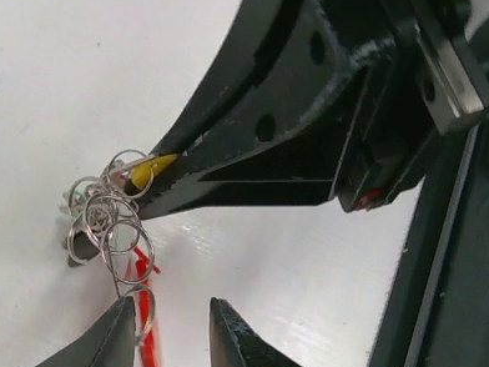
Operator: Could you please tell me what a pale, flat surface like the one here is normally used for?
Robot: Putting things on
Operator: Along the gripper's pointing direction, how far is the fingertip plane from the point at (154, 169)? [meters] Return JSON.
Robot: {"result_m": 0.058}
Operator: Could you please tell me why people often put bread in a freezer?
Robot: Freezing bread helps it keep for longer without going mouldy.
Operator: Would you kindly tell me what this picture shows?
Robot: A black mechanical device with a tapered end reaches towards a cluster of looped metal rings, with a small yellow piece at its tip and something red nearby.
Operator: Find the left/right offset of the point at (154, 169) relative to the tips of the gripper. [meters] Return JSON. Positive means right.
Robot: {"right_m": -0.007}
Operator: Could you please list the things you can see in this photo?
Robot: There are several thin metal rings, a small yellow piece, a red strip and black mechanical parts.
